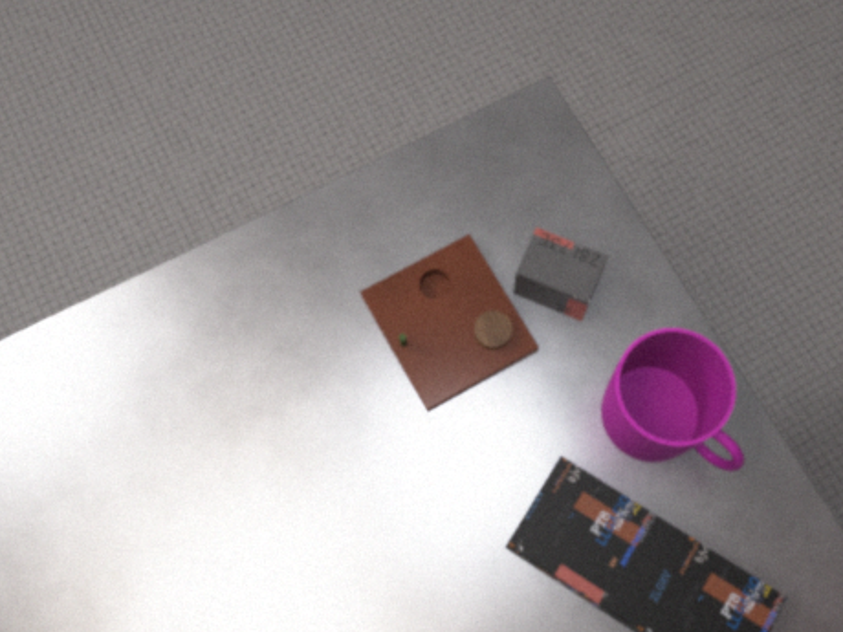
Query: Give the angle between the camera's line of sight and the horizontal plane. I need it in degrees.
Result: Roughly 73°.
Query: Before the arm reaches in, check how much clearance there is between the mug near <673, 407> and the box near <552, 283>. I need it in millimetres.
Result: Roughly 59 millimetres.
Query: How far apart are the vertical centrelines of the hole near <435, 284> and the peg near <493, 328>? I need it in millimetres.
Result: Roughly 72 millimetres.
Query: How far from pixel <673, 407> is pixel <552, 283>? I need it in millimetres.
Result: Roughly 164 millimetres.
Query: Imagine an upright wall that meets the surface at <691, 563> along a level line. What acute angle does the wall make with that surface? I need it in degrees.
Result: Roughly 90°.
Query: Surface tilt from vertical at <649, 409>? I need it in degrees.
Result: Roughly 90°.
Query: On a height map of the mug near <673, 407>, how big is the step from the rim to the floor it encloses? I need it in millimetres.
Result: Roughly 110 millimetres.
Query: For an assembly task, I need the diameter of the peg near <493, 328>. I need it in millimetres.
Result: Roughly 35 millimetres.
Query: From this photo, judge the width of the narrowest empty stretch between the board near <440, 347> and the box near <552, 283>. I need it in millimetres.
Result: Roughly 9 millimetres.
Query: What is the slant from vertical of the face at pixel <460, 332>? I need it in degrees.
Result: Roughly 90°.
